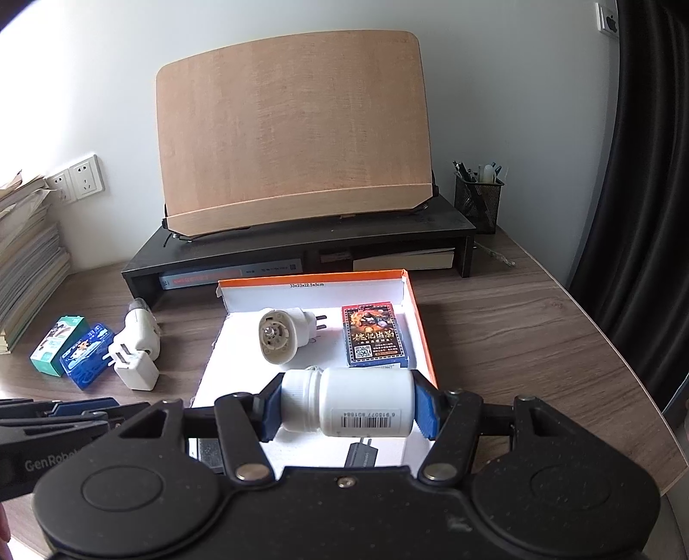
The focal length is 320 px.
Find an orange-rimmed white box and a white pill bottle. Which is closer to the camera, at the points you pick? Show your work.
Orange-rimmed white box: at (237, 366), depth ≈ 32.5 cm
White pill bottle: at (336, 401), depth ≈ 11.3 cm
Compare the depths: 11.3 < 32.5
Answer: white pill bottle
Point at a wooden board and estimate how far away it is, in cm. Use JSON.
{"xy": [293, 127], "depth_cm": 38.2}
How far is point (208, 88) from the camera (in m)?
0.346
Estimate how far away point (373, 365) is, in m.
0.294
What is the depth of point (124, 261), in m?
0.577
